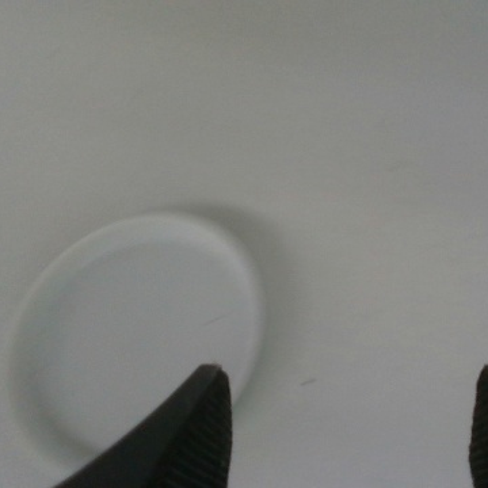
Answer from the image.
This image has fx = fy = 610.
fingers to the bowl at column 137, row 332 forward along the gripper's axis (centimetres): 30.9
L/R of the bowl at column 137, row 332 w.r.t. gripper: left
